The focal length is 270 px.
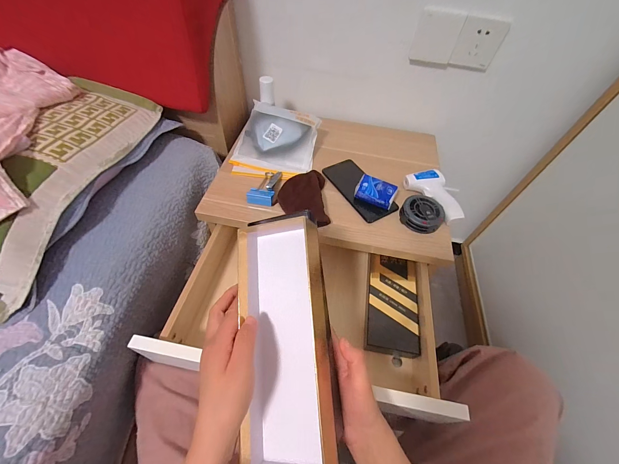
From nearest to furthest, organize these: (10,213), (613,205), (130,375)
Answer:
(10,213) < (130,375) < (613,205)

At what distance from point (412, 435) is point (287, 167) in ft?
1.864

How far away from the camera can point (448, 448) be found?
410 millimetres

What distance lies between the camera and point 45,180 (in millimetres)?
407

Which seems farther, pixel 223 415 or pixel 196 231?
pixel 196 231

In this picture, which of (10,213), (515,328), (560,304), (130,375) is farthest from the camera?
(515,328)

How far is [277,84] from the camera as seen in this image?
2.341 ft

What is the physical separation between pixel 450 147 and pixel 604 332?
2.124 feet

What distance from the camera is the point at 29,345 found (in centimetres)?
35.7

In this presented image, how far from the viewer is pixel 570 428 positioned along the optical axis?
0.596 m

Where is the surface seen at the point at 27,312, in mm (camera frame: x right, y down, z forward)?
(-392, 112, 373)

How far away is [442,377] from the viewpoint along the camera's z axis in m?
0.508

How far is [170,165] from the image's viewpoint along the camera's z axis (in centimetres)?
55.4

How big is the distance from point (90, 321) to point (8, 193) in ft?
0.683

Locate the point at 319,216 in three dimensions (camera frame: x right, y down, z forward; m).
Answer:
(0.019, -0.028, 0.505)

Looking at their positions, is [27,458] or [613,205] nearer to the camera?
[27,458]

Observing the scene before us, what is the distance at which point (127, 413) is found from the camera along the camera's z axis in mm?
464

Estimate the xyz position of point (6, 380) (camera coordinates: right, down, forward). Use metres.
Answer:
(-0.371, 0.182, 0.328)

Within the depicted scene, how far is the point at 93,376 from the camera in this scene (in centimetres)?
37.6

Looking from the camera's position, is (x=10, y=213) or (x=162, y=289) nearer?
(x=10, y=213)

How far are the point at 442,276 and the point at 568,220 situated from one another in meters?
0.544

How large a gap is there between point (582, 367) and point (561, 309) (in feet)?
0.399

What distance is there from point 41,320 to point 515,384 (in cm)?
72.5
